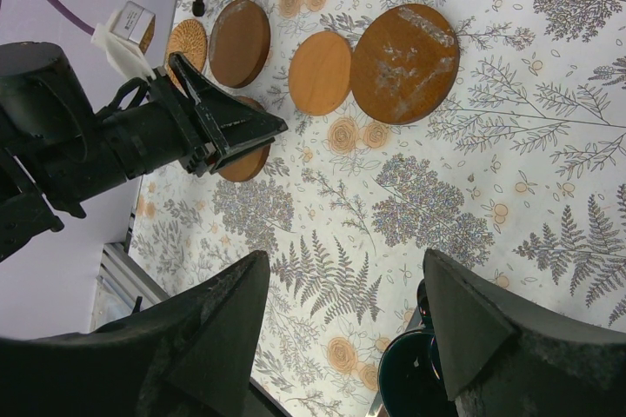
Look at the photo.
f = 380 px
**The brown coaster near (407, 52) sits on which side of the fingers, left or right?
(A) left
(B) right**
B

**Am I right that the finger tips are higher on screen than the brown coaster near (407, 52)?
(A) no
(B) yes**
A

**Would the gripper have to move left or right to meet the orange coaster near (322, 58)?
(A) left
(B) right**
A

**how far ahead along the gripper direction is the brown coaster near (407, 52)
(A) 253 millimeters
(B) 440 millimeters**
A

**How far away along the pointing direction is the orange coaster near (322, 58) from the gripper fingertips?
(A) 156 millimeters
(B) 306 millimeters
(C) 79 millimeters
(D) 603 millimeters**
B

